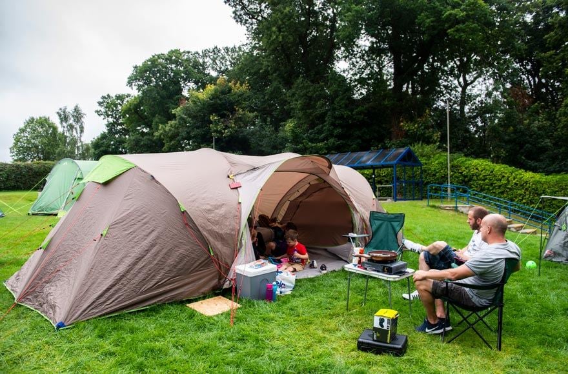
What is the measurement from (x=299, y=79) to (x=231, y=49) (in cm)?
1412

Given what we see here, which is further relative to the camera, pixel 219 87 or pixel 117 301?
pixel 219 87

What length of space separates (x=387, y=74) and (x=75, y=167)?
657 inches

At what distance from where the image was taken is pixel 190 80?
30984mm

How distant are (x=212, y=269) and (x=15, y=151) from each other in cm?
4869

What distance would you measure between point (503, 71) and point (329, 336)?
1885 centimetres

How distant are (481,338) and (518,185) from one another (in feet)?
39.3

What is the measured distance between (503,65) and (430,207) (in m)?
9.64

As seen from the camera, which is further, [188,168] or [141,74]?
[141,74]

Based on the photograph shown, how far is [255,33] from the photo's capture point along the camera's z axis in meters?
24.4

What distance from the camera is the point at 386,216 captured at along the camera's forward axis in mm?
6238

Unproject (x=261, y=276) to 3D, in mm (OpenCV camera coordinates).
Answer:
(-279, 1129, 4742)

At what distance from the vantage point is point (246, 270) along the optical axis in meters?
4.70

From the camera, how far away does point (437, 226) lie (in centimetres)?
995

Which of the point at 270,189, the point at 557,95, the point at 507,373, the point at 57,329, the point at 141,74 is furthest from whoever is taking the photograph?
the point at 141,74

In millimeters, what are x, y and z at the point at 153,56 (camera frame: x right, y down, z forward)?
(-10461, -10461, 30266)

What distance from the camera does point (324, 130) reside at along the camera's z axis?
20844 millimetres

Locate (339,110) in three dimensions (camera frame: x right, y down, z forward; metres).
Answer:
(3.04, -4.16, 20.58)

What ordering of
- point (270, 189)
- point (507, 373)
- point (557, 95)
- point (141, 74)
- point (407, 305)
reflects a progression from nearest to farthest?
point (507, 373) → point (407, 305) → point (270, 189) → point (557, 95) → point (141, 74)

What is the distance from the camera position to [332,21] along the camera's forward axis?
2258 cm

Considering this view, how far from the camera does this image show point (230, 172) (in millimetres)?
5473

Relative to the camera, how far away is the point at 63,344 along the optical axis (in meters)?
3.45

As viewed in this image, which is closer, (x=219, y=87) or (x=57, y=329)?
(x=57, y=329)
